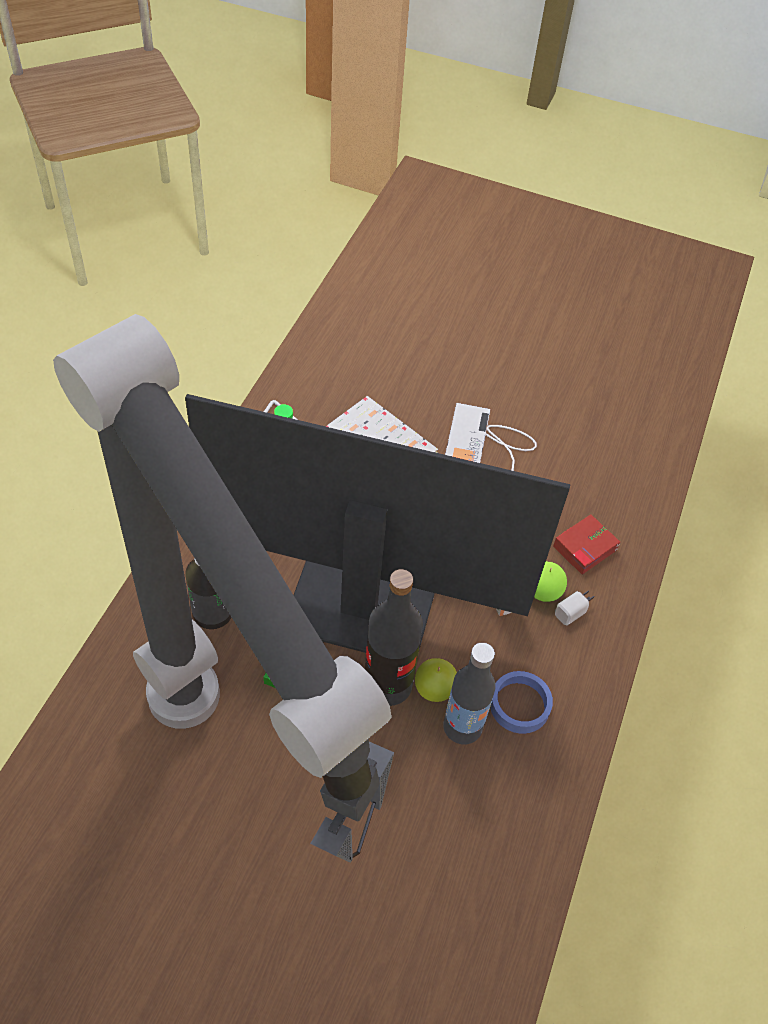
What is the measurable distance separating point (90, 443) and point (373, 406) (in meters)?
1.127

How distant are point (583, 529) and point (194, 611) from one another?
0.665 m

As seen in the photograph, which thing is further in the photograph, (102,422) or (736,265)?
(736,265)

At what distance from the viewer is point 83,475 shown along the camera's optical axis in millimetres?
2722

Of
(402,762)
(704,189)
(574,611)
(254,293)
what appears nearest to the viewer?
(402,762)

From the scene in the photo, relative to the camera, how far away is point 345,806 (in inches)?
44.34

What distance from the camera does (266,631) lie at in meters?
0.999

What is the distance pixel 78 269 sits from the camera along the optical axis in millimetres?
3085

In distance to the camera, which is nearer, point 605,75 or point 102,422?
point 102,422

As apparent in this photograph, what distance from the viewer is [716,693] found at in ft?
8.046

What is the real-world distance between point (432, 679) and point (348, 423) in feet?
1.833

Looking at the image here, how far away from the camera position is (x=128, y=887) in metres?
1.426

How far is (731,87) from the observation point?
368.6cm

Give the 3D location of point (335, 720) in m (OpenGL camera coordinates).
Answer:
(-0.046, -0.197, -0.993)

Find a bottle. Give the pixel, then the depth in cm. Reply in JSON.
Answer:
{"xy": [394, 640], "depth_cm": 145.1}

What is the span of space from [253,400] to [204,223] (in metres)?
1.397

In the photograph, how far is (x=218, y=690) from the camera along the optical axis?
5.178 feet

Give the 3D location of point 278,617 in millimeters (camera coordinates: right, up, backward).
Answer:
(-100, -100, -1001)
